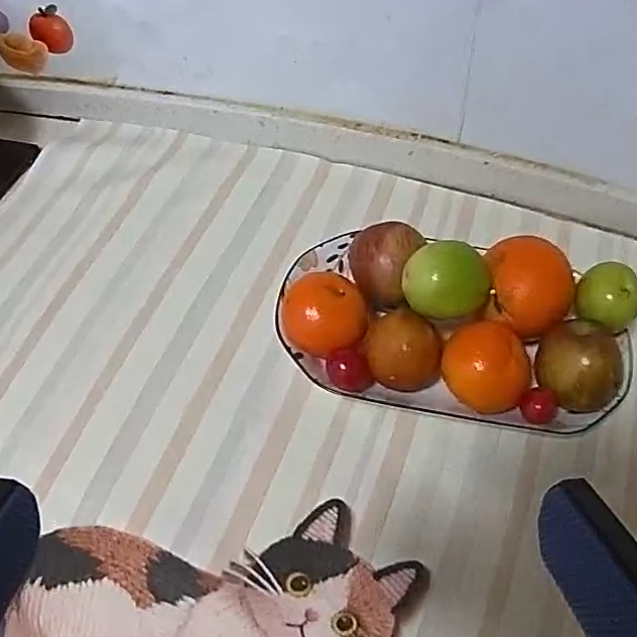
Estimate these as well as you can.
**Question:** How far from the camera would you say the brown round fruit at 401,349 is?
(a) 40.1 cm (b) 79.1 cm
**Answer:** (a) 40.1 cm

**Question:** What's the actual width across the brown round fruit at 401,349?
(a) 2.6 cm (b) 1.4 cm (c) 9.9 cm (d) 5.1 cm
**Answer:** (d) 5.1 cm

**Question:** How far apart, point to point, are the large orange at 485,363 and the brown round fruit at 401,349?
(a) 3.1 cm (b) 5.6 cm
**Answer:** (b) 5.6 cm

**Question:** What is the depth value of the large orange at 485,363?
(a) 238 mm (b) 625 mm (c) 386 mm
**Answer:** (c) 386 mm

